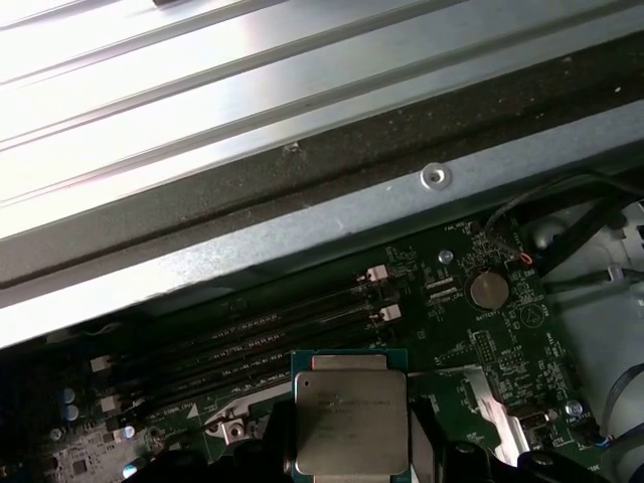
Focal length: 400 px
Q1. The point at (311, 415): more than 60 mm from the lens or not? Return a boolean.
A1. true

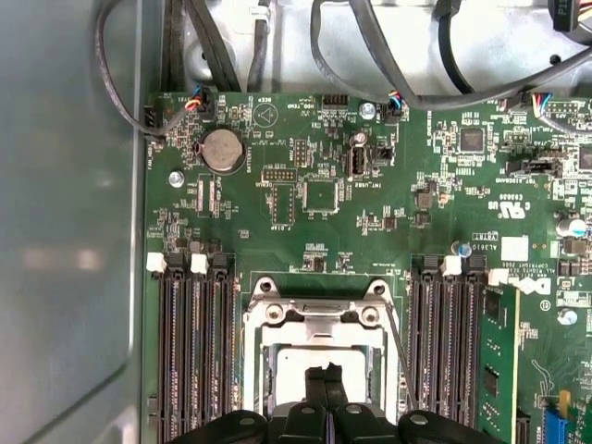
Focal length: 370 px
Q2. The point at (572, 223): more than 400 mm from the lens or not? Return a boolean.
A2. false

